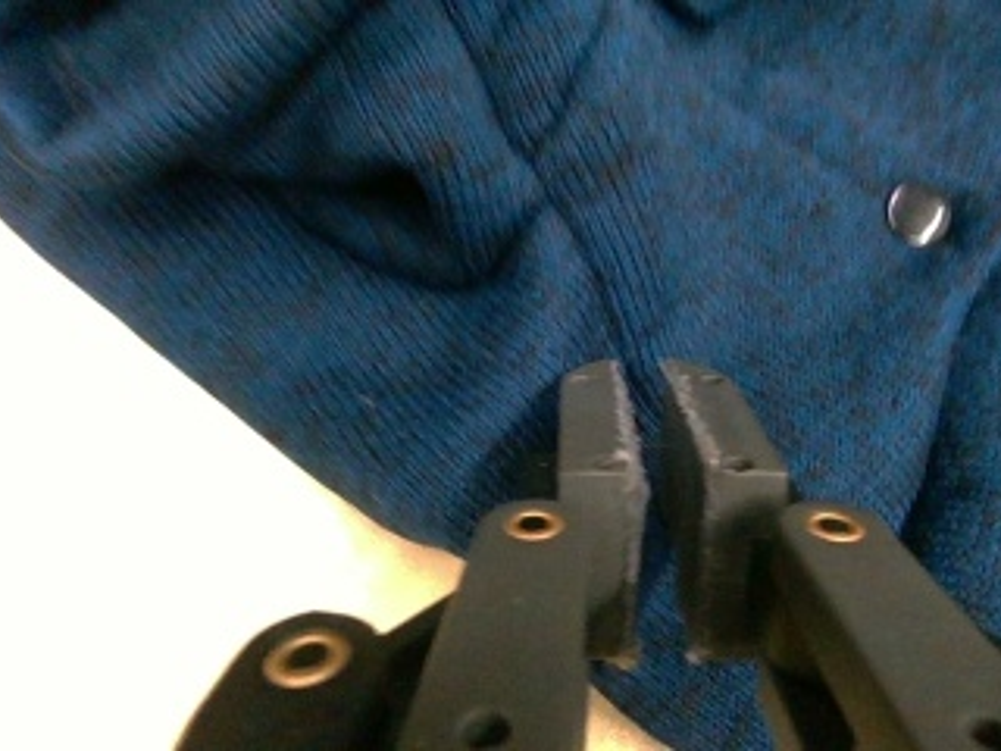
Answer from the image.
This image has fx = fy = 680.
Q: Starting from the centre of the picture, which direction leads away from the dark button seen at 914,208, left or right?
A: left
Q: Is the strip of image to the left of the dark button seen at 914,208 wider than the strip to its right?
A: yes
